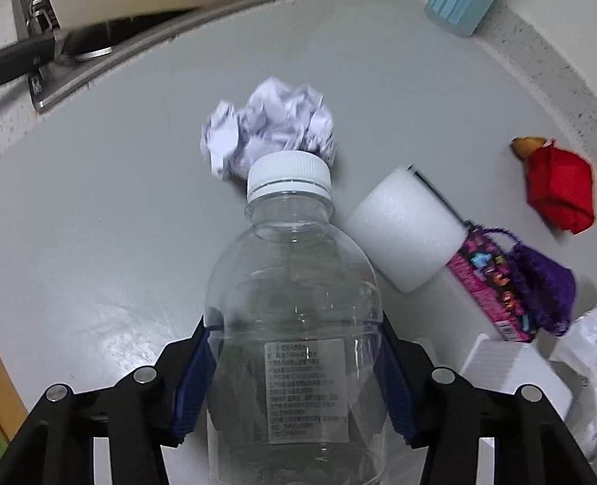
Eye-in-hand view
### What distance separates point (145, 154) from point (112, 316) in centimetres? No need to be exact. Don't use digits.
Nine centimetres.

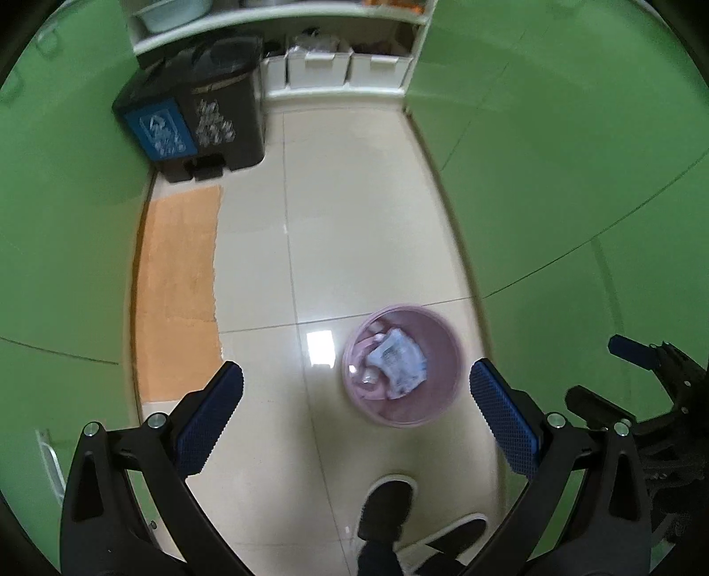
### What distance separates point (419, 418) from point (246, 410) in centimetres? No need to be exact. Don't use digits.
Thirty-nine centimetres.

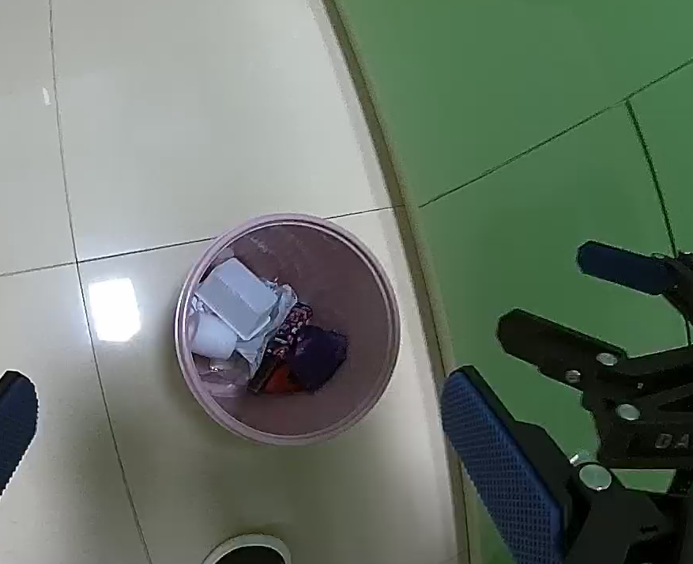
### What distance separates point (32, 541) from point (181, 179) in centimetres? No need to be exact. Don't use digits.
Fifty-two centimetres.

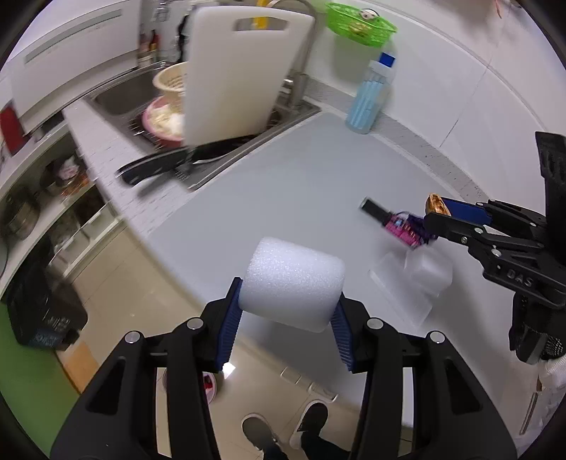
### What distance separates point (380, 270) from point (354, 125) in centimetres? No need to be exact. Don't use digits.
Thirty-five centimetres.

